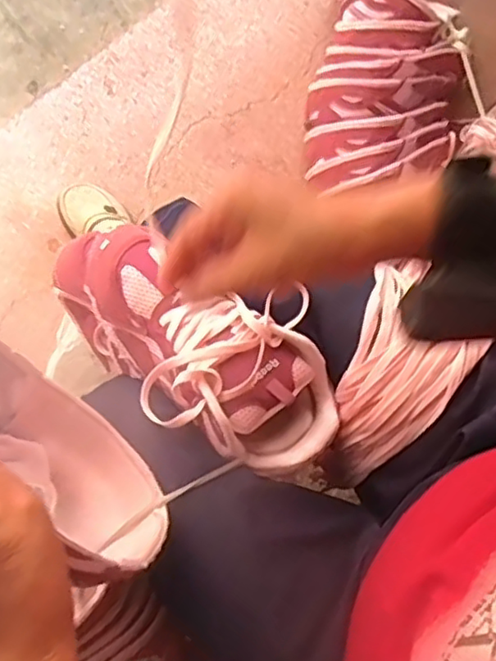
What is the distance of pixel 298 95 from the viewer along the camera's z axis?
111.0cm

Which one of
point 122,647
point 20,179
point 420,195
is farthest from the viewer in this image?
point 20,179

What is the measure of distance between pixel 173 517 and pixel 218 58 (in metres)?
0.90

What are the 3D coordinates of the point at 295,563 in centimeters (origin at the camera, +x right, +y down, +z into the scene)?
(3.4, 16.9, 46.0)

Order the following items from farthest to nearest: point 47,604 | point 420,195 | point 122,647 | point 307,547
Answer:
1. point 122,647
2. point 307,547
3. point 420,195
4. point 47,604

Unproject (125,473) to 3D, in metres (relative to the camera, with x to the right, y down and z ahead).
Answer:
(-0.094, 0.110, 0.484)

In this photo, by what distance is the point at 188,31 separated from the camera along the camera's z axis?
1150 millimetres

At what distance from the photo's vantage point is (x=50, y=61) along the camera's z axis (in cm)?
117.3

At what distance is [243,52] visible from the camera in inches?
44.93

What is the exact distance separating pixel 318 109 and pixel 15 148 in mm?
500

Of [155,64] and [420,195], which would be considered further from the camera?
[155,64]

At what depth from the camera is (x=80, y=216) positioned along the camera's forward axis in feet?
3.18

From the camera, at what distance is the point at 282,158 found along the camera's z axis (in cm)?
107.8

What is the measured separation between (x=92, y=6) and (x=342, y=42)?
50.6 cm

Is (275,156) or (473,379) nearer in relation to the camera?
(473,379)

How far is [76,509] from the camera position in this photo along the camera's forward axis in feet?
1.58

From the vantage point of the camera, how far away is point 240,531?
462 mm

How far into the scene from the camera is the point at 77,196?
996 mm

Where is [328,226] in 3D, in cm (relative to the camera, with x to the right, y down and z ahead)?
(4.0, -5.2, 33.4)

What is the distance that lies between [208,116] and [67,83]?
25.6 cm

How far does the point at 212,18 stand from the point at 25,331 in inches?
25.50

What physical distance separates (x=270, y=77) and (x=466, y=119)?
0.33 metres

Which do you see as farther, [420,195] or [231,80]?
[231,80]
